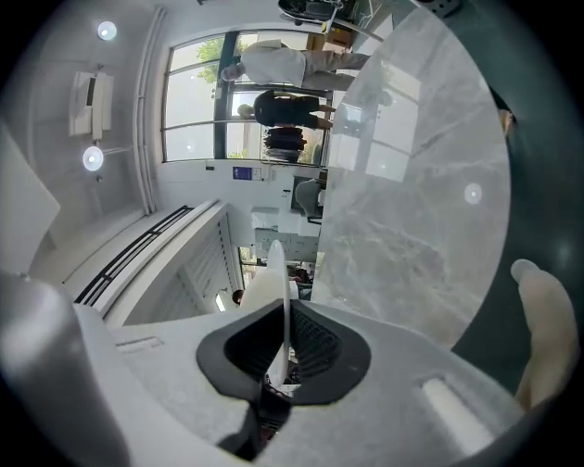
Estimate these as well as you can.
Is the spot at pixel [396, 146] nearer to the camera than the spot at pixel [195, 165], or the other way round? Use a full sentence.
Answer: Of the two, the spot at pixel [195, 165] and the spot at pixel [396, 146], the one nearest the camera is the spot at pixel [396, 146].
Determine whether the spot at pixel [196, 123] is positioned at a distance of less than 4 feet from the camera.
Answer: No
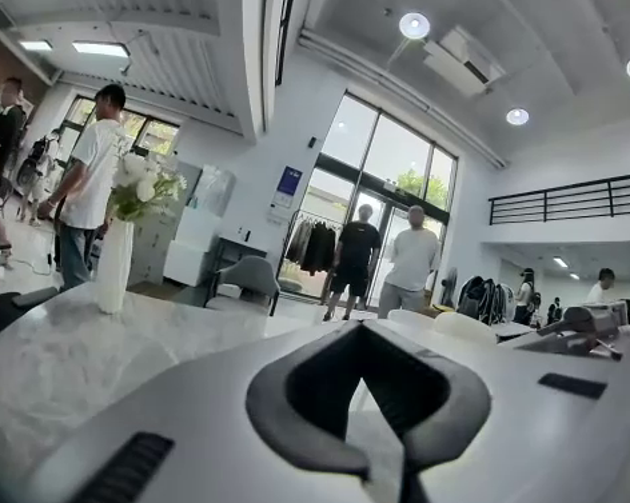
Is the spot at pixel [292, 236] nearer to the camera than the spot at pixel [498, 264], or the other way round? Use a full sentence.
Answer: Of the two, the spot at pixel [498, 264] and the spot at pixel [292, 236], the one nearest the camera is the spot at pixel [292, 236].
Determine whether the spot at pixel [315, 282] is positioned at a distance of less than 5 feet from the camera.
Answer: No
